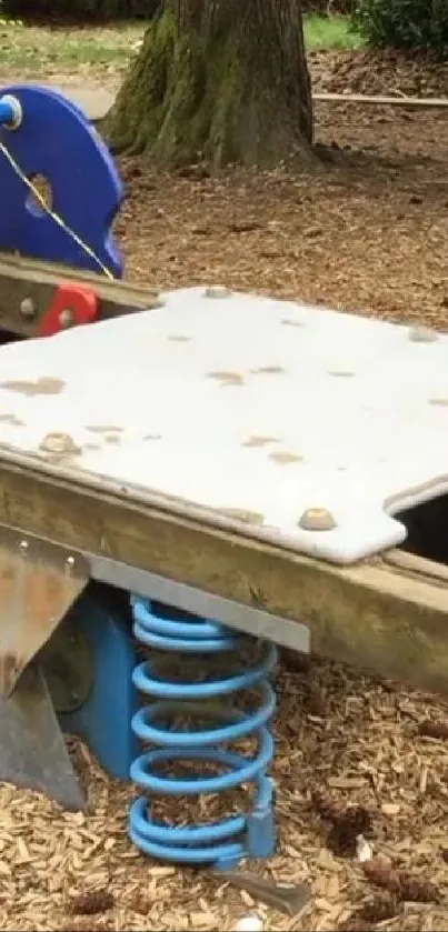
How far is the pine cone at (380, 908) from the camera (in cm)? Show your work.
Edges: (356, 919), (395, 898)
True span: about 6.4 cm
Span in the image = sqrt((395 - 356)^2 + (919 - 898)^2) = 44 px
Focal length: about 1560 px
Depth = focal length * true span / span in the image = 1560 * 6.4 / 44 = 226.9 cm
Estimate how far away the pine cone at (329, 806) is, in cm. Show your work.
Edges: (311, 791), (341, 817)
True span: about 6.3 cm
Span in the image = sqrt((341 - 311)^2 + (817 - 791)^2) = 40 px
Depth = focal length * true span / span in the image = 1560 * 6.3 / 40 = 245.7 cm
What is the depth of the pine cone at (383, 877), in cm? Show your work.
Edges: (362, 863), (399, 891)
True span: about 6.8 cm
Span in the image = sqrt((399 - 362)^2 + (891 - 863)^2) = 46 px
Depth = focal length * true span / span in the image = 1560 * 6.8 / 46 = 230.6 cm
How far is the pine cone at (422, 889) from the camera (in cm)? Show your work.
Edges: (400, 887), (439, 891)
True span: about 5.6 cm
Span in the image = sqrt((439 - 400)^2 + (891 - 887)^2) = 39 px
Depth = focal length * true span / span in the image = 1560 * 5.6 / 39 = 224.0 cm
